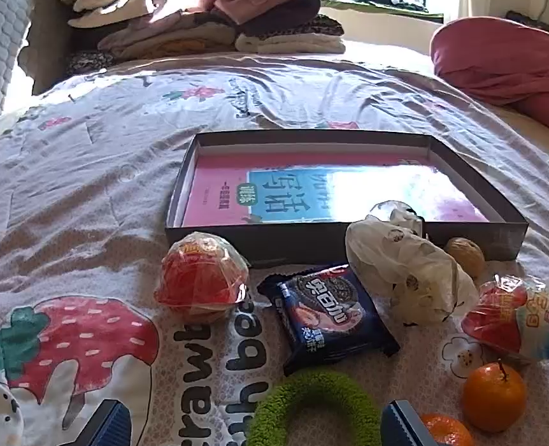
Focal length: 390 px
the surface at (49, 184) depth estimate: 415 millimetres
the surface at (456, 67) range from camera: 900 millimetres
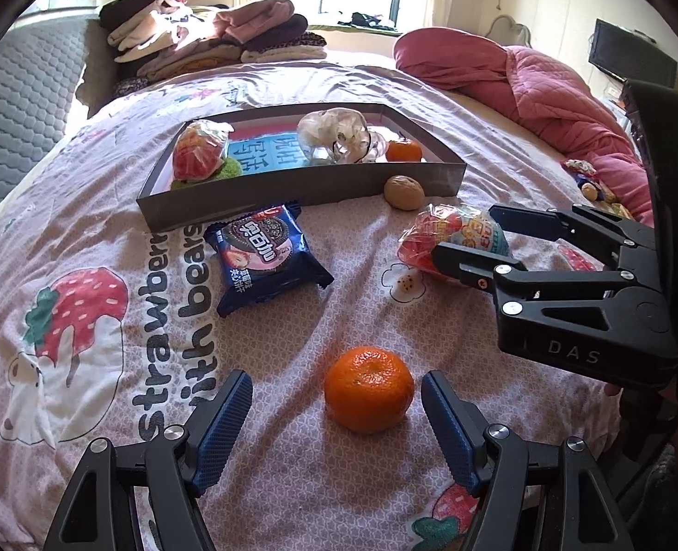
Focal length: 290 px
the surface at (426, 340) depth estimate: 156 millimetres
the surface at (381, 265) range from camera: 187 millimetres
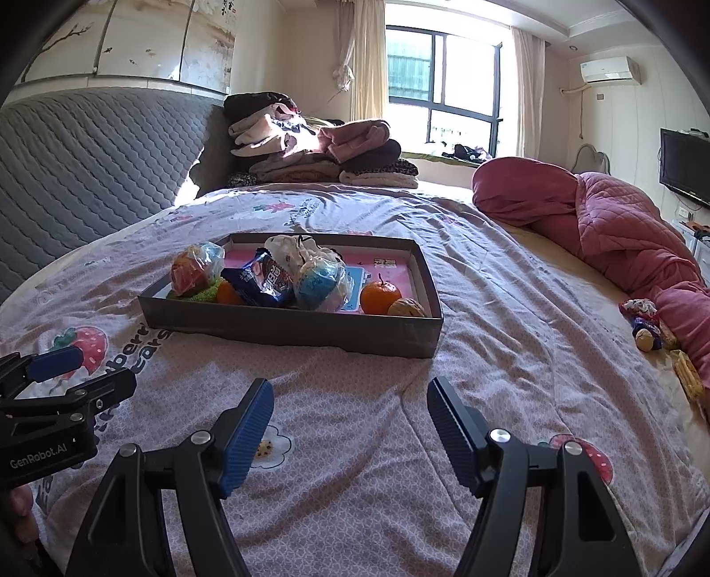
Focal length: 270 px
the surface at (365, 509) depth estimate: 111 millimetres
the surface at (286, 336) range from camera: 218 millimetres
